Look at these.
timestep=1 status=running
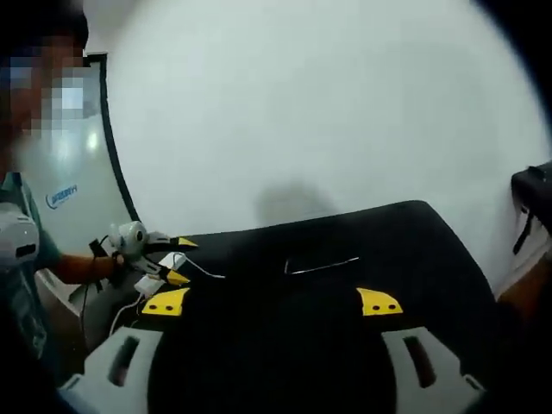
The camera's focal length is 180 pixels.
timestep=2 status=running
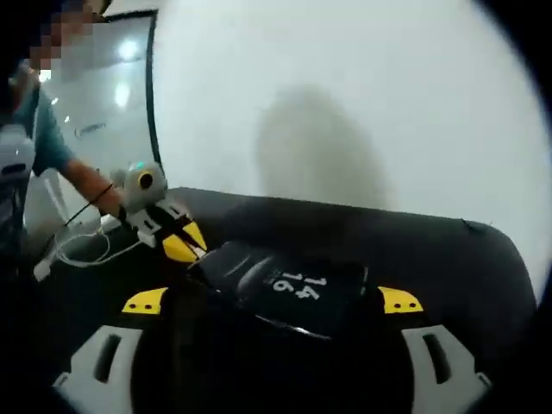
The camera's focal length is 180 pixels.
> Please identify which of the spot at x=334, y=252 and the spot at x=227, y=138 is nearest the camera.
the spot at x=334, y=252
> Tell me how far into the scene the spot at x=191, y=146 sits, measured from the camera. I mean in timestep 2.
60.4 centimetres
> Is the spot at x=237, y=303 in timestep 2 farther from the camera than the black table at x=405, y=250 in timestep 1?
no
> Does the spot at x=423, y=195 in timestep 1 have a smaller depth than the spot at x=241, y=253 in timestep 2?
no
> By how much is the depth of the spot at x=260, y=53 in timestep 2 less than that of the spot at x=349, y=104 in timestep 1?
11.0 centimetres
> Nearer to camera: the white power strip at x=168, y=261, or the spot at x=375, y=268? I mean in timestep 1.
the spot at x=375, y=268
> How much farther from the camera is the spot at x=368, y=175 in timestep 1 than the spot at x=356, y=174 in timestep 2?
18.7 centimetres
